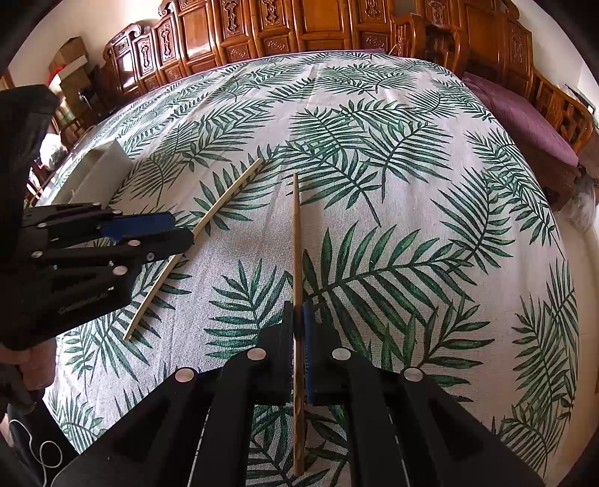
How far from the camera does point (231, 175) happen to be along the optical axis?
19.8 cm

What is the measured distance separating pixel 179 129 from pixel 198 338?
302 mm

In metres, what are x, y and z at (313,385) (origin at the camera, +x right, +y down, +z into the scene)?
(0.005, 0.045, 0.070)

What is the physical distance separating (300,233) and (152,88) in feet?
5.745

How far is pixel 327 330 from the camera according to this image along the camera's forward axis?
0.324ft

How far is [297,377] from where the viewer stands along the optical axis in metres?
0.103

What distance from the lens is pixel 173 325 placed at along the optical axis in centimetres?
13.6

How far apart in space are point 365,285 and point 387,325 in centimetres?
2.7

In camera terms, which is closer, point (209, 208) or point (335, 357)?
point (335, 357)

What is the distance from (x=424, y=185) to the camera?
0.162m

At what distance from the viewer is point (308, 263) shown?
0.145m

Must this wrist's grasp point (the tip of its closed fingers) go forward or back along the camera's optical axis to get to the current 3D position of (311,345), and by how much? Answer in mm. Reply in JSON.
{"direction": "back", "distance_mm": 42}

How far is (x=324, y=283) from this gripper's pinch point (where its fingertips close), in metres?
0.025

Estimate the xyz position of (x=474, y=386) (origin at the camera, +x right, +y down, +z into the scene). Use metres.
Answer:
(0.104, 0.079, 0.089)

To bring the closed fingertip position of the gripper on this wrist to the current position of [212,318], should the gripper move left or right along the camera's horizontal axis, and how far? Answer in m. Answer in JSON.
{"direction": "left", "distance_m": 0.055}

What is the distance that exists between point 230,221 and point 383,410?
6.19 inches

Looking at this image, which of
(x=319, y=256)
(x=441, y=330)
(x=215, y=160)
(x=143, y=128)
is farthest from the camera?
(x=143, y=128)

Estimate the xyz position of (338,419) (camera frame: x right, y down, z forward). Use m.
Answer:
(0.021, 0.088, 0.097)

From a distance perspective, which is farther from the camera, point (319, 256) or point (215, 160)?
point (215, 160)

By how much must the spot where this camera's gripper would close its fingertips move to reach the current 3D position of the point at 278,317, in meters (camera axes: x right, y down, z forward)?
(-0.013, 0.001, 0.002)

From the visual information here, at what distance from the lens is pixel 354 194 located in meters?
0.166

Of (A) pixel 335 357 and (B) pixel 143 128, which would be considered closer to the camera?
(A) pixel 335 357

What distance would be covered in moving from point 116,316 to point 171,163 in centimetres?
18.5

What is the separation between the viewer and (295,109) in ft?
0.810

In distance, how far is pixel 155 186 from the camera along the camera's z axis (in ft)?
0.710

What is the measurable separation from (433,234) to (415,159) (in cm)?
8.2

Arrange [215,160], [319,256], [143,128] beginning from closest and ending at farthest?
[319,256]
[215,160]
[143,128]
